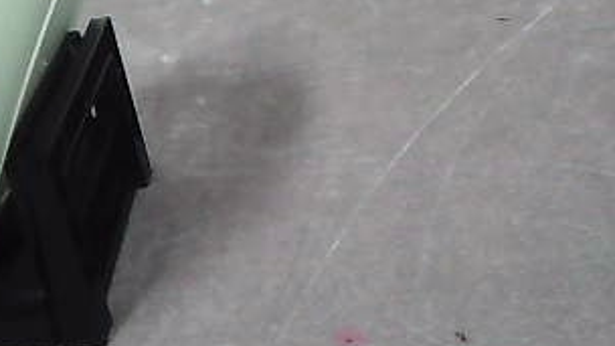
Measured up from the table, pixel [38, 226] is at fifty-four millimetres.
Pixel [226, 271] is zero millimetres above the table.
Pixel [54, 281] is thirty millimetres above the table.
